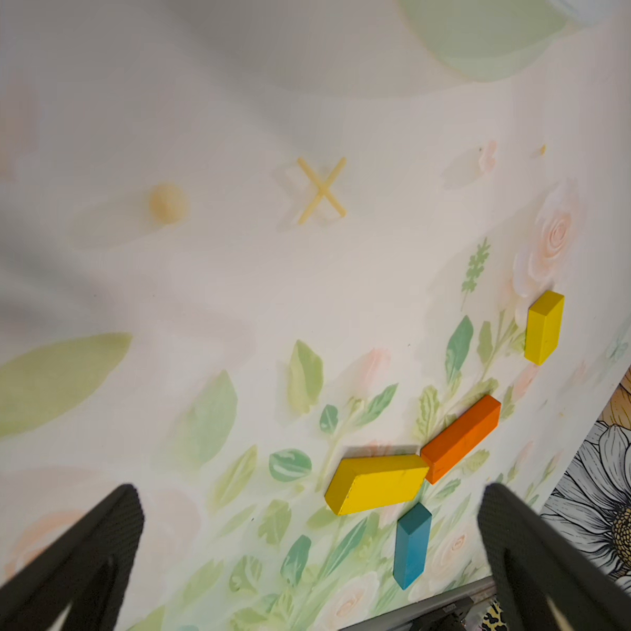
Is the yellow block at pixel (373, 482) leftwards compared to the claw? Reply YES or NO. NO
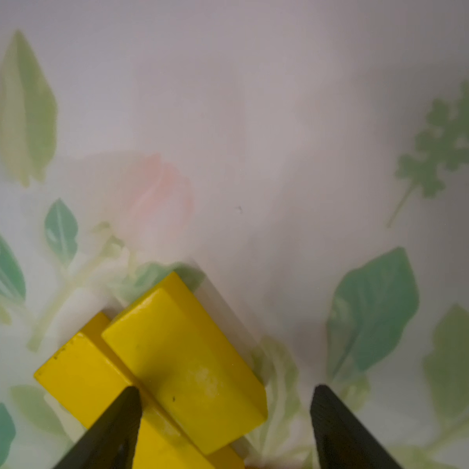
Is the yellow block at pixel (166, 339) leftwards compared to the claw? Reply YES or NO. YES
